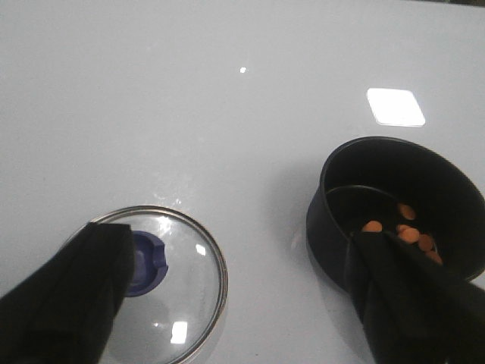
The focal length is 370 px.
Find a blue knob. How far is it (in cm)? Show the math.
Pixel: (148, 262)
Endpoints: (145, 293), (152, 235)
Size in pixels = sqrt((152 - 145)**2 + (293 - 235)**2) = 58 px
Real size ~ 5.2 cm
Distance = focal length * real size / size in pixels = 370 * 5.2 / 58 = 33.2 cm
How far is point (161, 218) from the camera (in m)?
0.415
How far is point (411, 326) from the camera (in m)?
0.082
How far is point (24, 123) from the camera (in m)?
0.475
